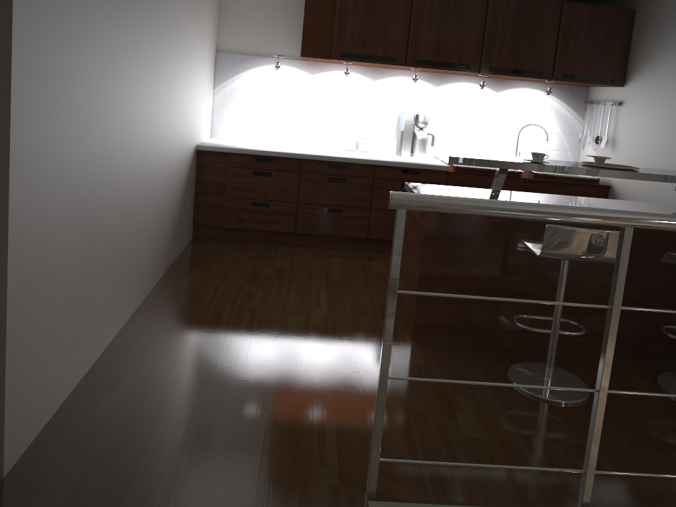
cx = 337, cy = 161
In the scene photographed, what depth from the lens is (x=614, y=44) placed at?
15.7ft

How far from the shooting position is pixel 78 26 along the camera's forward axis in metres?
2.19

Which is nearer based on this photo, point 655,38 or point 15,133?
point 15,133

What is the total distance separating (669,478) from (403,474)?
41.2 inches

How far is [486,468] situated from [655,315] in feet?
5.58

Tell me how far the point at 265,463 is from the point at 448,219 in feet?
5.20

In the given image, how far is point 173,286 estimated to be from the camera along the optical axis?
3.74 metres

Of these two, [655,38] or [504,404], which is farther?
[655,38]

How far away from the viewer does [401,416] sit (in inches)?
97.4

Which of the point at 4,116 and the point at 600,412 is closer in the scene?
the point at 4,116

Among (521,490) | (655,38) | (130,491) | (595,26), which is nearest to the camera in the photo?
(130,491)

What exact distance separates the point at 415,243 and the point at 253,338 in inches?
41.7

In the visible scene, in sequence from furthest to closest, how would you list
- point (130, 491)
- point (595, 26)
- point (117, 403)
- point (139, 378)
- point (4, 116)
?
point (595, 26)
point (139, 378)
point (117, 403)
point (130, 491)
point (4, 116)

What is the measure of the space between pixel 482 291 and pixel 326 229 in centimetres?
188

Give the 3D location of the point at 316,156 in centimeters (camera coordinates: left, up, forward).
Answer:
(18, 4, 476)

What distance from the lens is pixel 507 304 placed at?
325 centimetres

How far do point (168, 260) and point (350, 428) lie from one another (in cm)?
213

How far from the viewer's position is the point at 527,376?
2893mm

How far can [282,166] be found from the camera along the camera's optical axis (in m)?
4.79

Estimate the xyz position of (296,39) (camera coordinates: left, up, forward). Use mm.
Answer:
(378, 1115, 5297)

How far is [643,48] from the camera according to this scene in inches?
181

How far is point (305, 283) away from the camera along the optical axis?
402 centimetres

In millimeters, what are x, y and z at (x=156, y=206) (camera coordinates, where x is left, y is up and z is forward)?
(1126, -280, 3579)
